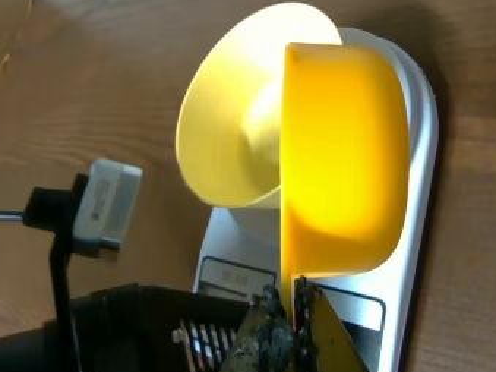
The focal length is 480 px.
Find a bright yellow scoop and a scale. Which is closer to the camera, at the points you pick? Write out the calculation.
Bright yellow scoop: at (344, 119), depth ≈ 10.3 cm
Scale: at (240, 258), depth ≈ 30.5 cm
Depths: 10.3 < 30.5
Closer: bright yellow scoop
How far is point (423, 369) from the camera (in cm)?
23.3
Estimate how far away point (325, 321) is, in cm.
8.0
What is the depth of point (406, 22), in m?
0.317
